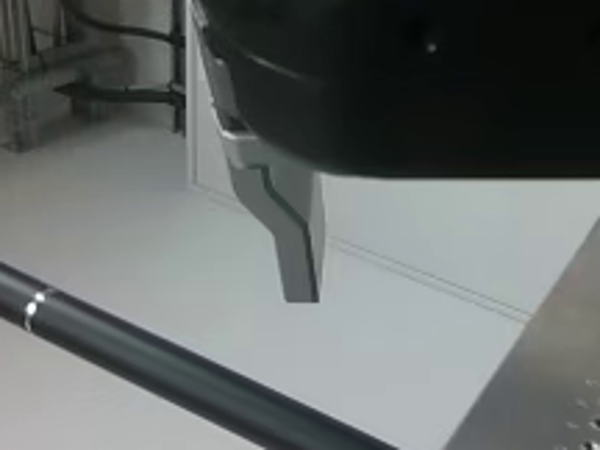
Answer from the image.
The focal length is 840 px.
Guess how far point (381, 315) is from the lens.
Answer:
1.61m
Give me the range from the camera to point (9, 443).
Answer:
1.33m
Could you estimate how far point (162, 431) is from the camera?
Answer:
1.35m
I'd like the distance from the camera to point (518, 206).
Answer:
1.52m
